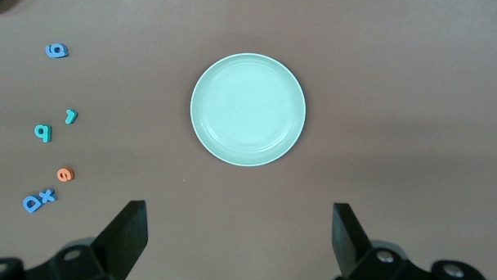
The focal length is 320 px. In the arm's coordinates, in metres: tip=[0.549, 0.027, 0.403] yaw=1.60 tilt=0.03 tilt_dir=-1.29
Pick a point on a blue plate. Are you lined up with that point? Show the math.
Blue plate: pixel (248, 101)
Spot straight below the gripper: (262, 100)
Offset right in the image ≈ -0.025 m
Offset up in the image ≈ -0.001 m
Image right, in the arm's axes = (cos(yaw), sin(yaw)) = (cos(1.60), sin(1.60)) = (-0.029, 1.000)
Image up, in the arm's axes = (-sin(yaw), cos(yaw)) = (-1.000, -0.029)
Move = offset right × image right + offset up × image up = -0.025 × (-0.029, 1.000) + (-0.001) × (-1.000, -0.029) = (0.002, -0.025) m
New position = tip + move = (0.549, 0.027) + (0.002, -0.025) = (0.551, 0.002) m
Distance to move = √(0.002² + (-0.025)²) = 0.025 m
Lined up (within 0.02 m)? 0.025 ≥ 0.02, so no
